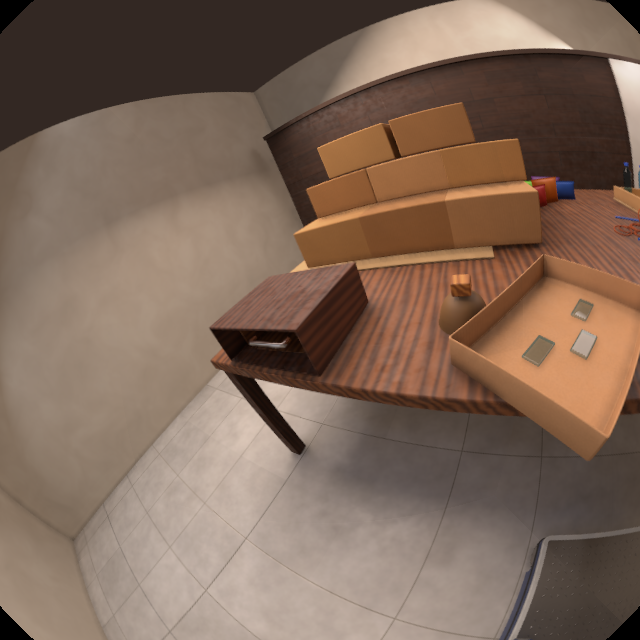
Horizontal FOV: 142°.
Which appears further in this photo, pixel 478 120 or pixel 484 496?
pixel 478 120

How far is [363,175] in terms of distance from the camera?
119.0 cm

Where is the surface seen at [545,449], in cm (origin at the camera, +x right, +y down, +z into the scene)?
(100.7, 57.8, 73.7)

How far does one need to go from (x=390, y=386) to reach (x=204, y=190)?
2594 mm

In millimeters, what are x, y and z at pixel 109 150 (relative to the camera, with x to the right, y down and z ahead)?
(-1829, -1473, 1364)

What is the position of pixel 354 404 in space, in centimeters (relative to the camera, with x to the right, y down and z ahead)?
(20.6, 50.6, 148.4)

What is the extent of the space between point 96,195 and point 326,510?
8.783 feet

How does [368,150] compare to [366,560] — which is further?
[368,150]

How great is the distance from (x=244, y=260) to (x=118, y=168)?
1654 mm

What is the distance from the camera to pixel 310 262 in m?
1.424

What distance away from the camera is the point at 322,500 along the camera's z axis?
1027mm

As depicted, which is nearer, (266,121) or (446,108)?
(446,108)

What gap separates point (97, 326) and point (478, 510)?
258.4 centimetres

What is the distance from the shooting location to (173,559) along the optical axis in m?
0.837

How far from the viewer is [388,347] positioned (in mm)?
667

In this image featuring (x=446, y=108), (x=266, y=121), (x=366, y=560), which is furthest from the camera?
(x=266, y=121)

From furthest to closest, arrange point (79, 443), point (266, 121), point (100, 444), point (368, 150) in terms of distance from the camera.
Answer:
point (266, 121), point (100, 444), point (79, 443), point (368, 150)

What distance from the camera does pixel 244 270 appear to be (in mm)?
2687

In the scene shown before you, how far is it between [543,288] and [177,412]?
2.622 m

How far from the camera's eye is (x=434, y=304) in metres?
0.742

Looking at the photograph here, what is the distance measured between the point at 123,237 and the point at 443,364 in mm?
2326

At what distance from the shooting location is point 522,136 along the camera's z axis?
4.302ft

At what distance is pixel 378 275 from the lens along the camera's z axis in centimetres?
106.4
